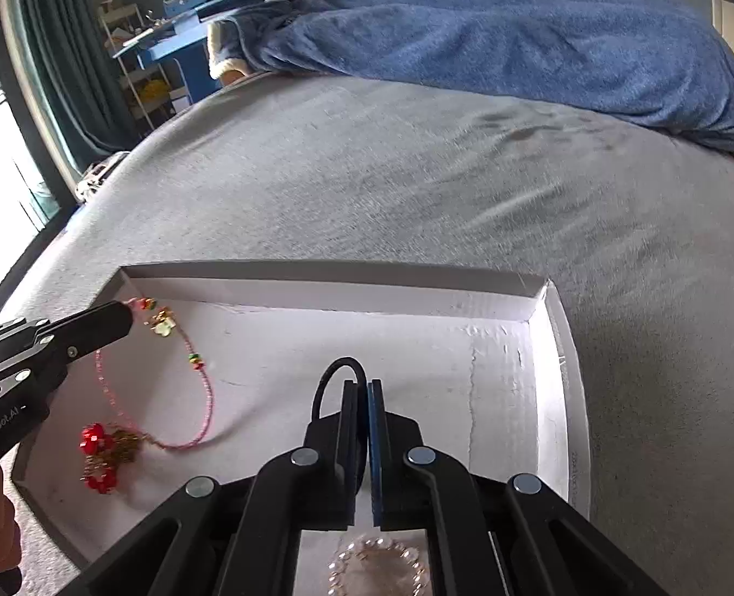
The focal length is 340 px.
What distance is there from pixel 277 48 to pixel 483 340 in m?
0.831

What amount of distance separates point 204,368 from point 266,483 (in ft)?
0.449

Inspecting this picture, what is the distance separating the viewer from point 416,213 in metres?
0.259

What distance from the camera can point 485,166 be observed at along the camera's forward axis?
0.970 feet

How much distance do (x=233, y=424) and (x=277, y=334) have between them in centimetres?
5.9

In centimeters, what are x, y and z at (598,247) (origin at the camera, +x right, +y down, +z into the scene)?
(18.0, -4.1, 21.3)

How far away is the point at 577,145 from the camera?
334 mm

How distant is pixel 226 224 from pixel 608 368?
0.316 metres

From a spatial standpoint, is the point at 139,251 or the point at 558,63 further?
the point at 558,63

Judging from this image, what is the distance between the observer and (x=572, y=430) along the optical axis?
0.103 metres

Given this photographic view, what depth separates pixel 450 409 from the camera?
14.7 centimetres

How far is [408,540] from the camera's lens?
0.108 m

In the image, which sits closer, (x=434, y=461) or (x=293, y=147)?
(x=434, y=461)

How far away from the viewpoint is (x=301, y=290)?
187 millimetres

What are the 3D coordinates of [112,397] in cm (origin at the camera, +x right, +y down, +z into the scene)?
(-17.2, 6.6, 17.0)

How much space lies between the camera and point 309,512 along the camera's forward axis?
0.208ft

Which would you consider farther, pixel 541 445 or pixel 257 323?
pixel 257 323

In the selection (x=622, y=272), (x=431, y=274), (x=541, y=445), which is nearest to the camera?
(x=541, y=445)

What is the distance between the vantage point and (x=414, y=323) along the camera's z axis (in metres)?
0.179

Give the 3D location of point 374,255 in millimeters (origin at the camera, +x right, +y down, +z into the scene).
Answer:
(5, -30, 232)

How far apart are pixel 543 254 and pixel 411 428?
17.9cm

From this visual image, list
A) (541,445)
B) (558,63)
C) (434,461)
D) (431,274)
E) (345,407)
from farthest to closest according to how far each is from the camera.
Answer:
(558,63)
(431,274)
(541,445)
(345,407)
(434,461)

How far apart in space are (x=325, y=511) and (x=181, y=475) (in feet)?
0.399
